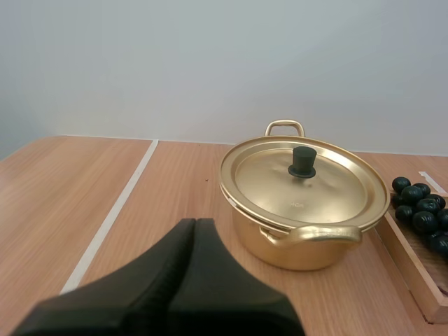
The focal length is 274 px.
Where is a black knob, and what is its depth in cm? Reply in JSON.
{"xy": [302, 162], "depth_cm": 26.8}
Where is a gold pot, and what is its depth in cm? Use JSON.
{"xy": [301, 245], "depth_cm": 21.0}
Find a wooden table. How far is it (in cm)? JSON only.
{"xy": [57, 189], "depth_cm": 36.8}
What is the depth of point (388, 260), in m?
0.28
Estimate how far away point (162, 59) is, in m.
0.42
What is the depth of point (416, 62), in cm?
40.4
